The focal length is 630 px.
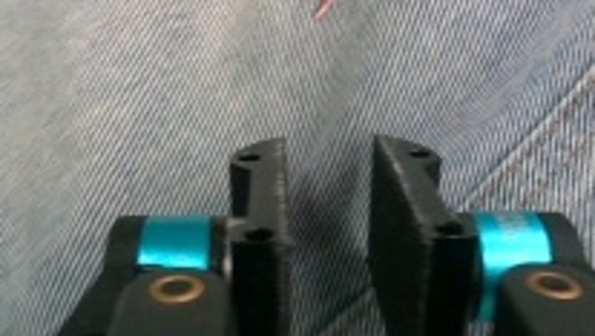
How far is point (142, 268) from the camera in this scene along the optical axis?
8.0 cm

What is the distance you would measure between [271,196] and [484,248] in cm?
2.9

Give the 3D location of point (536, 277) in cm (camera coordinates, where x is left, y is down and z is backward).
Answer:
(-2.8, 1.3, -7.3)

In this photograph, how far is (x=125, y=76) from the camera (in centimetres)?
12.4

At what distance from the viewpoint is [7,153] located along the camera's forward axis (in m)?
0.12

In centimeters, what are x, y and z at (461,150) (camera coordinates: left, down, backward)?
(-3.0, -0.3, -11.7)

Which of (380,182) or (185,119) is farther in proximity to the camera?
(185,119)

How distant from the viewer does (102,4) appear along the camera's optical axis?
13.2 centimetres

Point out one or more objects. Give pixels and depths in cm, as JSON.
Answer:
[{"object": "fabric", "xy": [559, 41], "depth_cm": 12.7}]

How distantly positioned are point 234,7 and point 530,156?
66 millimetres

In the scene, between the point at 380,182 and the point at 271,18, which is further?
the point at 271,18

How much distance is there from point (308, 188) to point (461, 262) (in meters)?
0.04

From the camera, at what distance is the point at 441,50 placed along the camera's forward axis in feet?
0.40

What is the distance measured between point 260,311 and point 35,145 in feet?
0.21

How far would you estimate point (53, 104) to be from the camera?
0.404 ft

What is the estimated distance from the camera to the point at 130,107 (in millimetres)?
120

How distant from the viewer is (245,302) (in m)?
0.08

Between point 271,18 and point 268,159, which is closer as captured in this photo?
point 268,159
